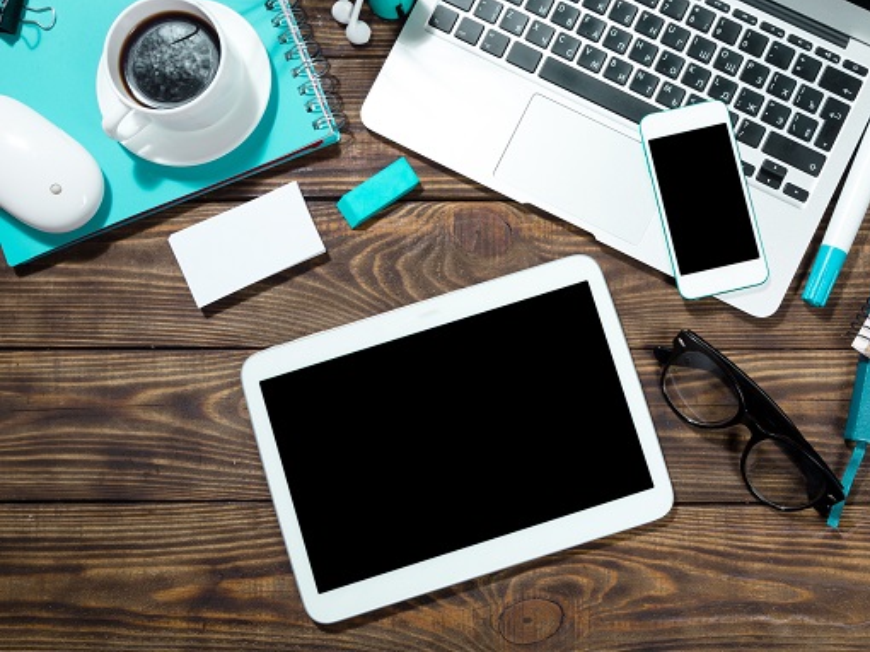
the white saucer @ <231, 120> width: 102 millimeters
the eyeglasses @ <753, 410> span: 150 millimeters
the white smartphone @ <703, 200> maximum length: 120 millimeters
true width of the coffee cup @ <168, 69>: 88 millimeters
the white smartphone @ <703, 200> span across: 58 millimeters
